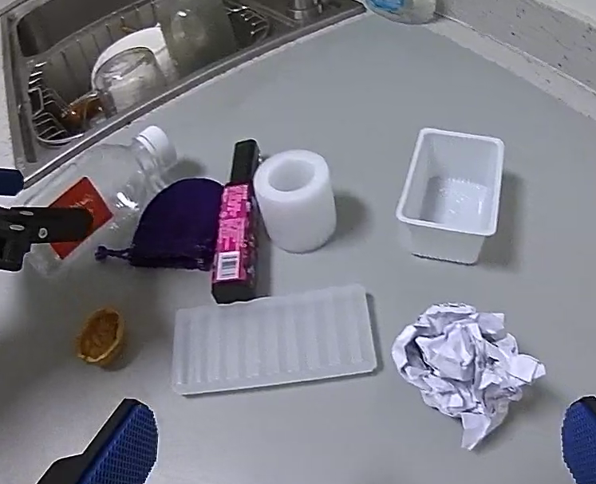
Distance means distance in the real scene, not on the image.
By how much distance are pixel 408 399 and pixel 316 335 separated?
5.8cm

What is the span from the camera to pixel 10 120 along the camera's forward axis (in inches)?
19.59

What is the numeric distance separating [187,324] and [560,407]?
8.07 inches

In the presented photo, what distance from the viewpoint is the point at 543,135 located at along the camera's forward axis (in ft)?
1.072

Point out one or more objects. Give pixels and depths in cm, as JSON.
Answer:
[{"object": "white foam cylinder", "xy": [294, 199], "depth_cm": 26.4}, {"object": "crumpled paper ball", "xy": [459, 359], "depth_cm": 18.8}, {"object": "ribbed white tray", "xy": [276, 339], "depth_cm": 25.2}, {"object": "white plastic tub", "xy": [451, 195], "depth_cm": 30.3}]

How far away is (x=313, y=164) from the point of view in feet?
0.913

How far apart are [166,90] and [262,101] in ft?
0.344

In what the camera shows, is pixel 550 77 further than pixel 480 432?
Yes

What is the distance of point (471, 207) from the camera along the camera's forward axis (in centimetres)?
29.4

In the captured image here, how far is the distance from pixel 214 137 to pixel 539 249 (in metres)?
0.258

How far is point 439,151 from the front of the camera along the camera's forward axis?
0.987 feet

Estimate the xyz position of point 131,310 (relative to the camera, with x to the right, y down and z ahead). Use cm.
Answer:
(-10.4, 4.1, 29.1)

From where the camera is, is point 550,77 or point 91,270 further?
point 550,77

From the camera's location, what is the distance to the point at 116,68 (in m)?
0.497

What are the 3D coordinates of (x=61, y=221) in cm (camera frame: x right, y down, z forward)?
(-12.6, -1.2, 23.8)

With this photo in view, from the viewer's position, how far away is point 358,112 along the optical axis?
376mm

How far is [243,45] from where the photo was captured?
51.9 centimetres
